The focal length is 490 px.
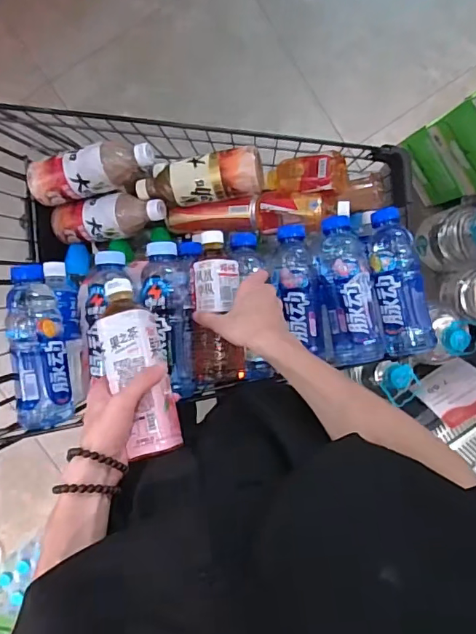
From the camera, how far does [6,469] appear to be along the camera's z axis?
1.447 metres

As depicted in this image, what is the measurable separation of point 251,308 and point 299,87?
3.904 feet

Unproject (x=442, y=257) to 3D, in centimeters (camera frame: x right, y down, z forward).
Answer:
(56.6, -16.7, 136.4)

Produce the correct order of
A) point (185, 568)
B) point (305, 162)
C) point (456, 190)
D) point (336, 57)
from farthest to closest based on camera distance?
point (336, 57) > point (456, 190) > point (305, 162) > point (185, 568)

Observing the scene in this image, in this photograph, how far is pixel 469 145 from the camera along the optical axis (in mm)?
1212

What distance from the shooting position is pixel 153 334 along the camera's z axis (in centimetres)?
56.3

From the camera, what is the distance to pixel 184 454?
509 mm

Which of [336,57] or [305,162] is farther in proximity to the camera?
[336,57]

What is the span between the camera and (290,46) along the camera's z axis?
1483 millimetres

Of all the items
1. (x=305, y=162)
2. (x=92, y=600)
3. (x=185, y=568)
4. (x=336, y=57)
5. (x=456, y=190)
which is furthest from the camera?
(x=336, y=57)

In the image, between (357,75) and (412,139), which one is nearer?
(412,139)

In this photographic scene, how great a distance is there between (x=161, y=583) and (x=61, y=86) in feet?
4.691

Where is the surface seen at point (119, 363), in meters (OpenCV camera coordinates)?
(-0.131, 0.051, 0.540)

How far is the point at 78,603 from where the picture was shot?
0.279 m

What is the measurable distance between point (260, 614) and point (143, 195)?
620mm

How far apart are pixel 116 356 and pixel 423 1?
157.3cm

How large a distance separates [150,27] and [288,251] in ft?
3.401

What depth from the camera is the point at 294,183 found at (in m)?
0.757

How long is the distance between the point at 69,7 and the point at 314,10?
733mm

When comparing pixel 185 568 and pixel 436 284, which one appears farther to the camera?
pixel 436 284

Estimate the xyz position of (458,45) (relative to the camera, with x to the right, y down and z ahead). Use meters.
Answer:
(0.693, -0.856, 1.548)

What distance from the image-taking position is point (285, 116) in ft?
5.018

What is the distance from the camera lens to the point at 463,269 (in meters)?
1.368
